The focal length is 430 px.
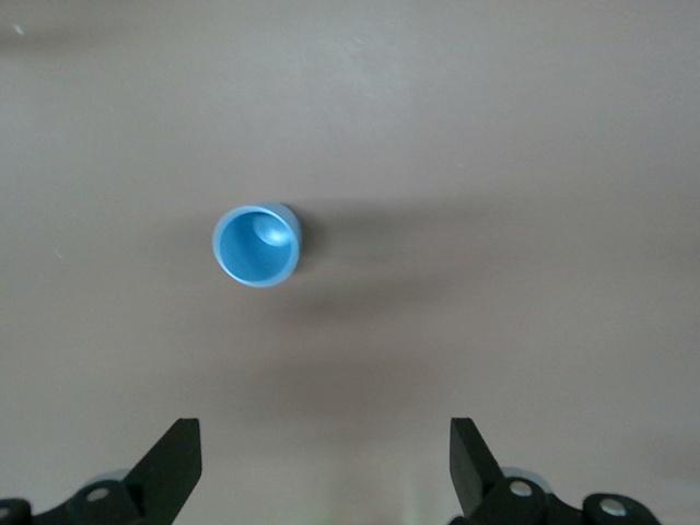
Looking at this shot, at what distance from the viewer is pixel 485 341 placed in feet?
1.827

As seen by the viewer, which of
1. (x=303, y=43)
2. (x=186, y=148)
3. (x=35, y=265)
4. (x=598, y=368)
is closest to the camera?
(x=303, y=43)

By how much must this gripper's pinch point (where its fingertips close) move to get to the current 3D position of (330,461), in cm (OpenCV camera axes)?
(-2.3, 22.6, 46.3)

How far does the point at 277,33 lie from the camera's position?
0.435 meters

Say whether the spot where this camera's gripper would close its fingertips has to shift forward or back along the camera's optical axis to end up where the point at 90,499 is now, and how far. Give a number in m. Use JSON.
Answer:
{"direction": "back", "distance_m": 0.063}

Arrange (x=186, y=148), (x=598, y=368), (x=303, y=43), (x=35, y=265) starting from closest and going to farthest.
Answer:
(x=303, y=43)
(x=186, y=148)
(x=35, y=265)
(x=598, y=368)

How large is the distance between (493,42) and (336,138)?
191 millimetres

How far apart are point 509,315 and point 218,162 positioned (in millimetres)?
403

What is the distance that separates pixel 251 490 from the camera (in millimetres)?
648

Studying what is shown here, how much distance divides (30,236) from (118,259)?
0.351ft

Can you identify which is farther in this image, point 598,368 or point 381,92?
point 598,368

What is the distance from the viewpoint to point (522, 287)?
530 mm

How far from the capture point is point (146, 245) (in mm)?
514

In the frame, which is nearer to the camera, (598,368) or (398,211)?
(398,211)

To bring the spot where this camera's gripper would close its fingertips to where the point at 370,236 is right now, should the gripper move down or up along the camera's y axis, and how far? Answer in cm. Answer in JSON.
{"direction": "up", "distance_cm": 9.9}

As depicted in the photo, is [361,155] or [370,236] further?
[370,236]

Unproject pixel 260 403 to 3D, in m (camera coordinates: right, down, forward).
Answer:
(-0.130, 0.190, 0.592)

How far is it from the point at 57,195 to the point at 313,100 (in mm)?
321

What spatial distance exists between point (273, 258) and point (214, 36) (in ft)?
0.791

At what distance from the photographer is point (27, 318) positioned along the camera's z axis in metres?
0.548

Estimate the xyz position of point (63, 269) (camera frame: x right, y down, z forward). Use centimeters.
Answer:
(-36.1, 0.3, 52.4)

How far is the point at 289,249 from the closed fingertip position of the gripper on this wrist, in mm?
347

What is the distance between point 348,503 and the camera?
657mm

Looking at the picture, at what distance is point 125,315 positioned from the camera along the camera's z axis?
546mm

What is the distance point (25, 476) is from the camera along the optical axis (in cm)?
63.9

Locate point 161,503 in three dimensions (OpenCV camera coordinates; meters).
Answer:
(-0.055, 0.068, 0.121)

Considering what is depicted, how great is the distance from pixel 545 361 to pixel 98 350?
59.9 centimetres
